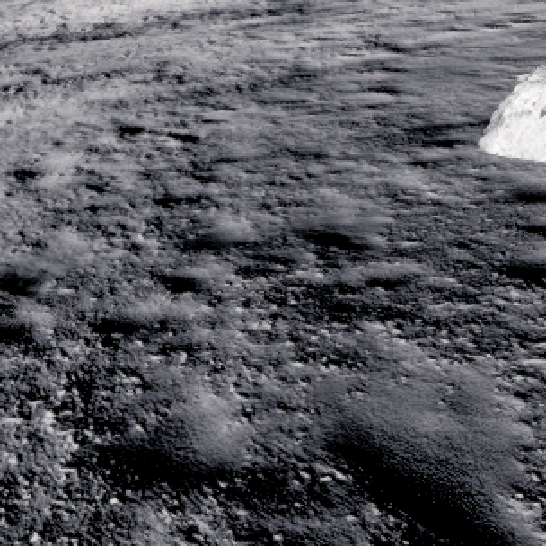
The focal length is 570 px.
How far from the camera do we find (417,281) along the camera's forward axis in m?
5.84

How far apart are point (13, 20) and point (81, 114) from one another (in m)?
42.0

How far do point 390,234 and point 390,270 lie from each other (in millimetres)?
1017

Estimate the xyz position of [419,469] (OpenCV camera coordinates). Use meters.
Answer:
(0.87, 1.20, 3.53)

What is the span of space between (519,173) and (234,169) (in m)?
4.70

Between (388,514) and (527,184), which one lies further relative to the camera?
(527,184)

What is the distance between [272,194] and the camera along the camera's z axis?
9042 millimetres

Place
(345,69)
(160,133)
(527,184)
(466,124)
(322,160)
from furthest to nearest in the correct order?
1. (345,69)
2. (160,133)
3. (466,124)
4. (322,160)
5. (527,184)

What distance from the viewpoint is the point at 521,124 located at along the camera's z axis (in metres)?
8.91

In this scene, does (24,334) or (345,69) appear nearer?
(24,334)

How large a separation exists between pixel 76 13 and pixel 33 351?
47.9 metres

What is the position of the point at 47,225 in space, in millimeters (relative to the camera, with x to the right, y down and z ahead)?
(-3775, -779, 9293)

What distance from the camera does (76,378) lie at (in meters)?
4.98

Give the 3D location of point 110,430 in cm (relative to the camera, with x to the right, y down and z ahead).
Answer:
(-126, 121, 424)

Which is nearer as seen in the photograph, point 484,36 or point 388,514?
point 388,514

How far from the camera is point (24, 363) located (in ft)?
17.5

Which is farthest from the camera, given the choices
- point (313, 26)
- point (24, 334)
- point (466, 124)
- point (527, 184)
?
point (313, 26)

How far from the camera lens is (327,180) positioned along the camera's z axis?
929 cm

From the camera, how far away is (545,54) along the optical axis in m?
14.8

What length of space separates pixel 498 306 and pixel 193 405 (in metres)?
2.79

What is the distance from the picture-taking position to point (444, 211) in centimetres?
751

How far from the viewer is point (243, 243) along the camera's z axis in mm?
7475

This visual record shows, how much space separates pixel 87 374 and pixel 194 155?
754 cm
